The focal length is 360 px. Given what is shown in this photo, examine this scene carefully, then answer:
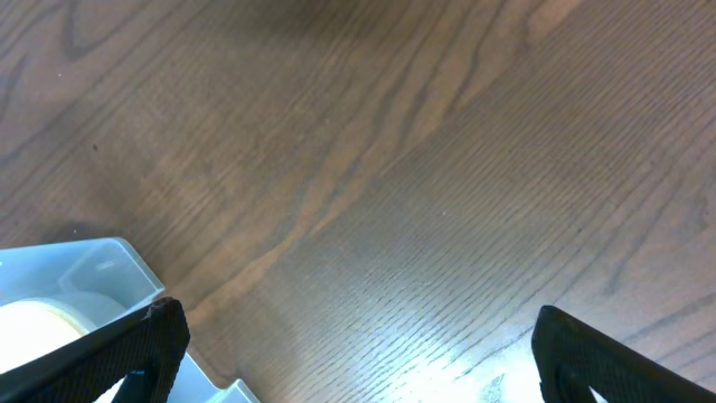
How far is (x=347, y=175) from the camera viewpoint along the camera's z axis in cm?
28.7

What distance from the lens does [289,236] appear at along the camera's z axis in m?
0.298

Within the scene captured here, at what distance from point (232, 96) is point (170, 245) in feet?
0.455

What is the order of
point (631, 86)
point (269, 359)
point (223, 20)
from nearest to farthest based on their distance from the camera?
1. point (631, 86)
2. point (223, 20)
3. point (269, 359)

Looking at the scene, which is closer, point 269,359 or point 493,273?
point 493,273

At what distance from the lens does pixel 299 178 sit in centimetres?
29.3

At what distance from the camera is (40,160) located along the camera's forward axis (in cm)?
32.4

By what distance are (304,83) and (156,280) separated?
0.703 ft

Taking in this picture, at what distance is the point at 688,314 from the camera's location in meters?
0.262

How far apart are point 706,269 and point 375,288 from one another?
0.784 feet

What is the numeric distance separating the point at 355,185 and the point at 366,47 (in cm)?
10.5

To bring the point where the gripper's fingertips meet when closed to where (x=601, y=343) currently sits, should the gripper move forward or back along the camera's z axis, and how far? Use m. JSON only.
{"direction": "back", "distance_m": 0.025}

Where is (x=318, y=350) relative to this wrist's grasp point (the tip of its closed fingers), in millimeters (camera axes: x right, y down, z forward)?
(-30, 92, 209)

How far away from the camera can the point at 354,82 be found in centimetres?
28.0

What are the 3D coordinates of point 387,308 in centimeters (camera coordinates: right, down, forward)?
(2.7, 8.7, 29.3)

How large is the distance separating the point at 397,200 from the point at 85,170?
27.5cm

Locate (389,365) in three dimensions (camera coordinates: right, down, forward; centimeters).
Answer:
(2.9, 13.6, 29.7)

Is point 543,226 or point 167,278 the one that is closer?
point 543,226

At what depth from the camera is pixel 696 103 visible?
24.9cm

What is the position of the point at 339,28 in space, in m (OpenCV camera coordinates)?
(-0.012, -0.131, 0.277)

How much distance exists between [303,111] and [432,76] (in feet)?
0.335

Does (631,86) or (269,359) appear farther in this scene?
(269,359)

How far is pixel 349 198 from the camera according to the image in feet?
0.946

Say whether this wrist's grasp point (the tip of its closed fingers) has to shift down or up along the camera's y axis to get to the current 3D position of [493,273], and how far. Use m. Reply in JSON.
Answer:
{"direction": "down", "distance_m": 0.022}

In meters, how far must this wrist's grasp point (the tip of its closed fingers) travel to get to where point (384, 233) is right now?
0.194

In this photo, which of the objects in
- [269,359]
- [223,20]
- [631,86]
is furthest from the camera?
[269,359]

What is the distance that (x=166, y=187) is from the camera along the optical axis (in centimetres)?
30.9
